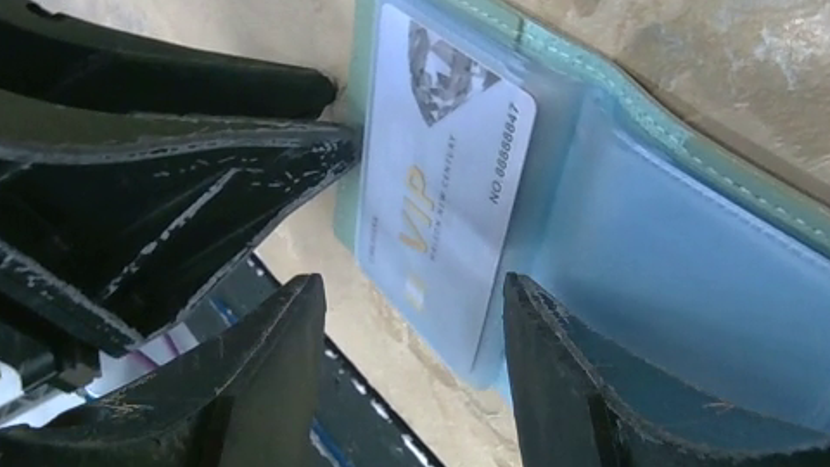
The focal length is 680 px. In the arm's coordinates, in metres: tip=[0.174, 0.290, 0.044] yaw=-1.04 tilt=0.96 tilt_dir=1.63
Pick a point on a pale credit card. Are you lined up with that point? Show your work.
Pale credit card: at (446, 135)
Where the gripper would land, going straight down: (477, 259)
Offset right in the picture ≈ -0.012 m
Offset up in the picture ≈ 0.028 m
Picture right, in the arm's axes = (cos(yaw), sin(yaw)) = (cos(-1.04), sin(-1.04)) = (0.506, -0.862)
Picture up, in the arm's axes = (-sin(yaw), cos(yaw)) = (0.862, 0.506)
Move = offset right * picture right + offset up * picture up = -0.012 * (0.506, -0.862) + 0.028 * (0.862, 0.506) = (0.018, 0.025) m
New position = tip + move = (0.174, 0.290) + (0.018, 0.025) = (0.192, 0.315) m
Distance to move = sqrt(0.018^2 + 0.025^2) = 0.031 m
Lined up (within 0.02 m)? 0.031 >= 0.02, so no
